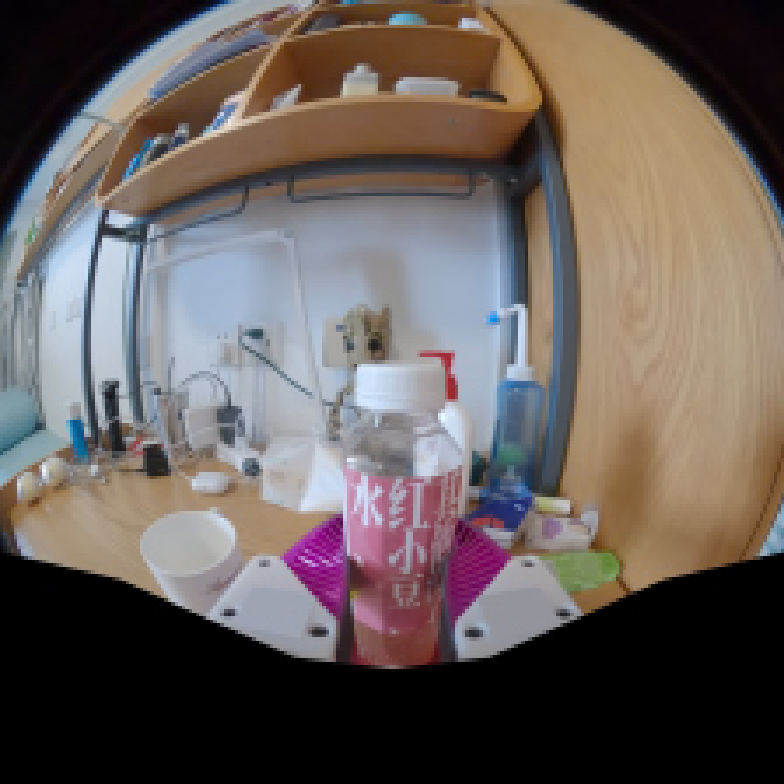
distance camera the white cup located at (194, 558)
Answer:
17.5 cm
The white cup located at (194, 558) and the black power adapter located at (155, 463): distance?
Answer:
30.9 cm
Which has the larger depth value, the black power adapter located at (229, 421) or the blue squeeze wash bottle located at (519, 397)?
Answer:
The black power adapter
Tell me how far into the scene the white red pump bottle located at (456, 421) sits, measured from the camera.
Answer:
30.8 cm
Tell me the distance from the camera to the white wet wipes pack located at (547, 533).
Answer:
27.4 cm
